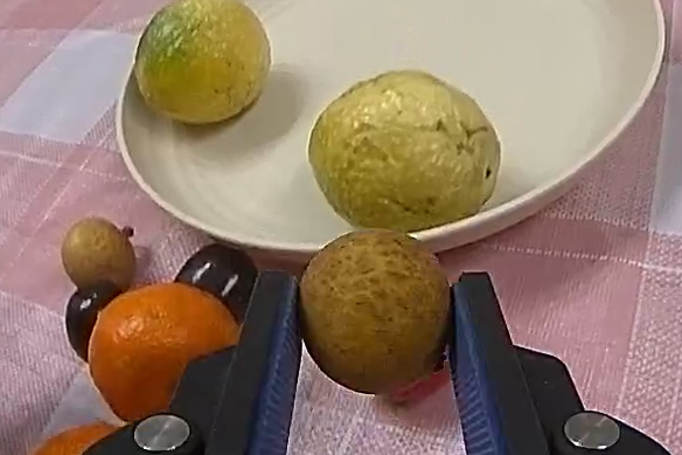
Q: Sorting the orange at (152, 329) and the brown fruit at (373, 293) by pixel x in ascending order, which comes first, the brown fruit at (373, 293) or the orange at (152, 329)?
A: the orange
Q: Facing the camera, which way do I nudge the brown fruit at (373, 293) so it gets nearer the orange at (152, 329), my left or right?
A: right
